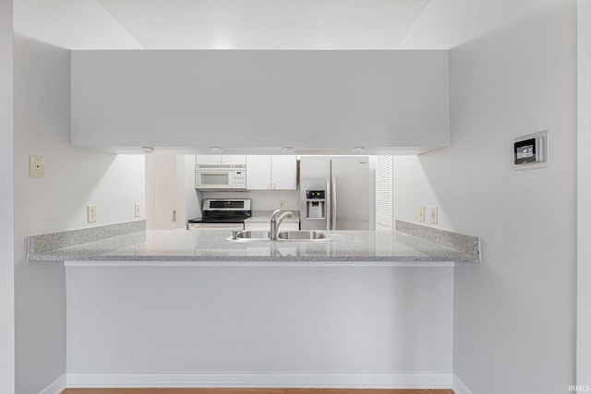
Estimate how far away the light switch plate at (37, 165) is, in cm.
175.8
